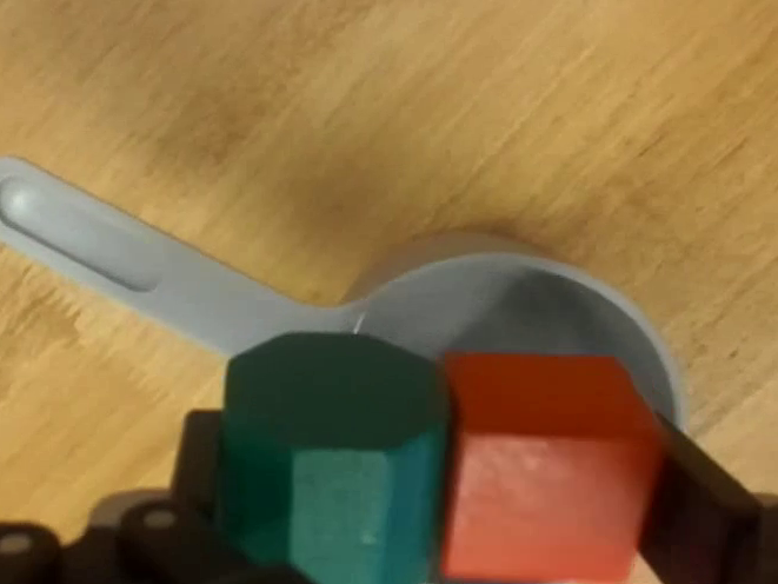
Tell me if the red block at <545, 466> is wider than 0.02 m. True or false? true
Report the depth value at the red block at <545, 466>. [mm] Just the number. 141
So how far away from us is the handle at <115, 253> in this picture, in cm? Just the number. 19.1
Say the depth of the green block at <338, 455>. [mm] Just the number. 131
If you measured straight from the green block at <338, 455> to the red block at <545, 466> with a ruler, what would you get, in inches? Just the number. 1.4
